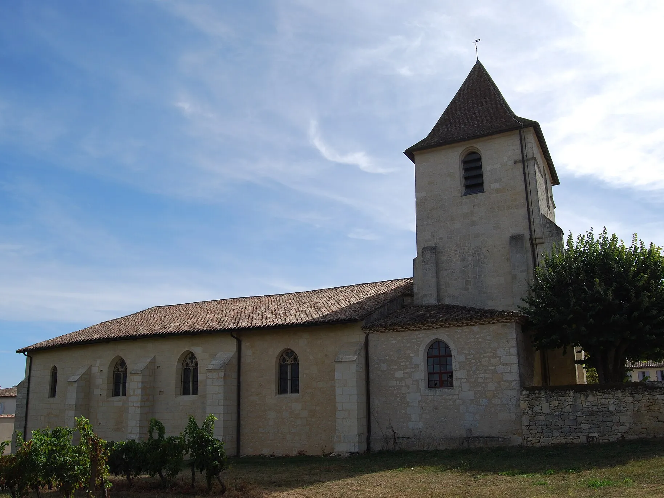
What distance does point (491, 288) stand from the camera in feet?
70.0

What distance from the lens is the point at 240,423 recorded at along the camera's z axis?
21744 millimetres

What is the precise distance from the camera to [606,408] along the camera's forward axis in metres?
16.4

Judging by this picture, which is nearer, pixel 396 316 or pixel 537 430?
pixel 537 430

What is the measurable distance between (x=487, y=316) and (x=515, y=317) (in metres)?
0.88

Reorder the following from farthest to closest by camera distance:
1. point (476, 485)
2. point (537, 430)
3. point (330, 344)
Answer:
point (330, 344)
point (537, 430)
point (476, 485)

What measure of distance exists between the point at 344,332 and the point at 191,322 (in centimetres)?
812

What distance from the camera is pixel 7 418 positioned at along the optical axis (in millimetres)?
32965

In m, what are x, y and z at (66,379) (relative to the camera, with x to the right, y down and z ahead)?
(-12.60, 6.19, 27.13)

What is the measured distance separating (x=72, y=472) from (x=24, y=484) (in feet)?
3.67

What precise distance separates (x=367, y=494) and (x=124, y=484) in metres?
6.65

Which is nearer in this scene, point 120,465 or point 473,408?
point 120,465

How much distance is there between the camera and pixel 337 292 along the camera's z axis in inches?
1022

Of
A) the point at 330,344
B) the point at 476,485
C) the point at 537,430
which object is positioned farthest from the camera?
the point at 330,344

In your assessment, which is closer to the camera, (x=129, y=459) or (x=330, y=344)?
(x=129, y=459)

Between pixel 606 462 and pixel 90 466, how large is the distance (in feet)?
39.3

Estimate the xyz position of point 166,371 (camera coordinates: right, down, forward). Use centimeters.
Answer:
(-697, 517, 2397)

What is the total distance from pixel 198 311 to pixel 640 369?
43106mm

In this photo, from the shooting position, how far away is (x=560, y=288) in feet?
60.6

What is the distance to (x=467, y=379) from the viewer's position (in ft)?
60.5

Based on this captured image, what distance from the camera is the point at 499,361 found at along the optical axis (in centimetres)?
1804

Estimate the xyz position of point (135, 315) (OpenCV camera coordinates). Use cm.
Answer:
(-1042, 351, 3024)

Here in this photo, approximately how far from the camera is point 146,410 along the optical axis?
77.1ft
